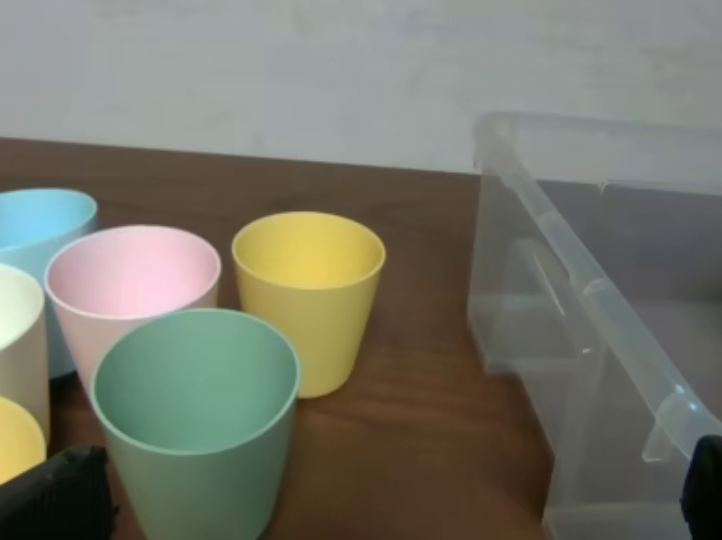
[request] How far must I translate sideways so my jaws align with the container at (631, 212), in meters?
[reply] Looks like 0.162 m right.
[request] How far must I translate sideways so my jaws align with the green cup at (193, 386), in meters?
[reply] Looks like 0.085 m left.
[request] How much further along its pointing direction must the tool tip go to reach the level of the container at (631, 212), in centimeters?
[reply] Estimated 29.8 cm.
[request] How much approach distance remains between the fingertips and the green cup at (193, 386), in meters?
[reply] It's 0.145 m.
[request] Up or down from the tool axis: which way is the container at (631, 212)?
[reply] It's down.
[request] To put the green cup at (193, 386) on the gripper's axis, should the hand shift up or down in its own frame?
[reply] Move the gripper down.
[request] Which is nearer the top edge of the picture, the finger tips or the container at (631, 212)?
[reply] The container at (631, 212) is nearer the top of the picture than the finger tips.
